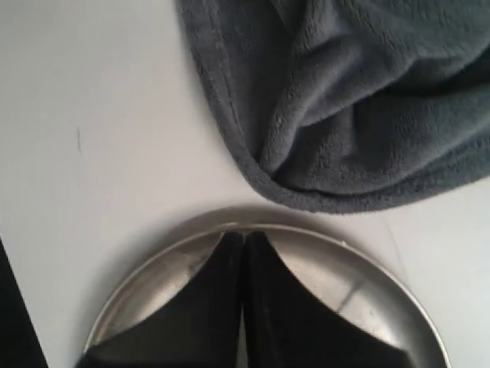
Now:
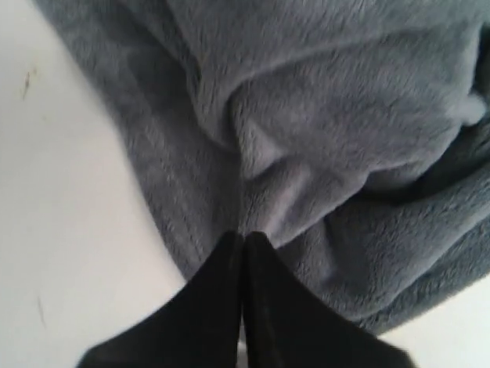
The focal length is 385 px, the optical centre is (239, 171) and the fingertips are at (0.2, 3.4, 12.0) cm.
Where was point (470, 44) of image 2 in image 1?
out of view
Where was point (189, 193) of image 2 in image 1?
[234, 63]
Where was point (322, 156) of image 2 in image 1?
[380, 34]
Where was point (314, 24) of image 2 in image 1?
out of view
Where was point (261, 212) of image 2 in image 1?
[307, 84]
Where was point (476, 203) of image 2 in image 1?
out of view
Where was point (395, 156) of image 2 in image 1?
[442, 45]
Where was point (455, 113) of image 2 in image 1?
out of view
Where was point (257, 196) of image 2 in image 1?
[307, 68]
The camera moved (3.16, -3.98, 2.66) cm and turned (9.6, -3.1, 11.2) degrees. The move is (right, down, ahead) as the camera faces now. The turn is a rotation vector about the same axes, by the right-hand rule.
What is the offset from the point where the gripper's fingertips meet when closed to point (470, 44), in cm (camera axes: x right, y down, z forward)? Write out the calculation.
Match in image 1: out of view, so can't triangulate
Depth by eye ≈ 14.2 cm
Right of the camera = (x - centre x) × depth / focal length = (470 - 239) × 14.2 / 385 = 8.5 cm
Down from the camera = (y - centre y) × depth / focal length = (44 - 171) × 14.2 / 385 = -4.7 cm
Offset = (right, down, depth) - fingertips = (8.5, -4.7, 14.2) - (0.2, 3.4, 12.0) = (8.3, -8.1, 2.2) cm
Between the fingers? no
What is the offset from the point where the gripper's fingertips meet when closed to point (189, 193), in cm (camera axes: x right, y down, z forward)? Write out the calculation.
Match in image 1: (234, 63)
Lens distortion: small
With the camera's turn undone = (234, 63) rotated by (-9.6, 3.1, -11.2) degrees = (241, 131)
Shift in y = 131 - 193 = -62 px
Pixels from centre = 131 - 171 = -40 px
Depth = (focal length × move down - pixels from centre × move ahead) / shift = (385 × (-3.98) - (-40) × 2.66) / (-62) = (-1532.3 - (-106.4)) / (-62) = -1425.9 / (-62) = 23.0 cm
Right of the camera = (x - centre x) × depth / focal length = (189 - 239) × 23.0 / 385 = -3.0 cm
Down from the camera = (y - centre y) × depth / focal length = (193 - 171) × 23.0 / 385 = 1.3 cm
Offset = (right, down, depth) - fingertips = (-3.0, 1.3, 23.0) - (0.2, 3.4, 12.0) = (-3.2, -2.1, 11.0) cm
Between the fingers? no
